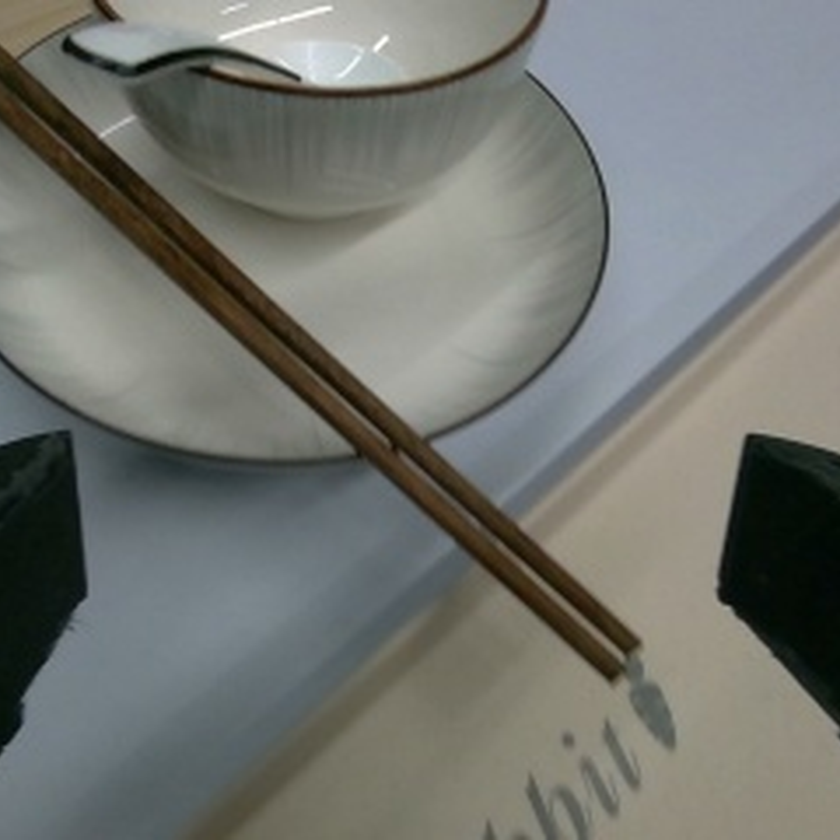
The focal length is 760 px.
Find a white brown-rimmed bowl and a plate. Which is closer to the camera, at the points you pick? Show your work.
White brown-rimmed bowl: at (334, 145), depth ≈ 17.1 cm
Plate: at (442, 288), depth ≈ 22.2 cm
Depths: 17.1 < 22.2
Closer to the camera: white brown-rimmed bowl
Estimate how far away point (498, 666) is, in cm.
17.5
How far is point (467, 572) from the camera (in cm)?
18.0
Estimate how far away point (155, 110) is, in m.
0.181
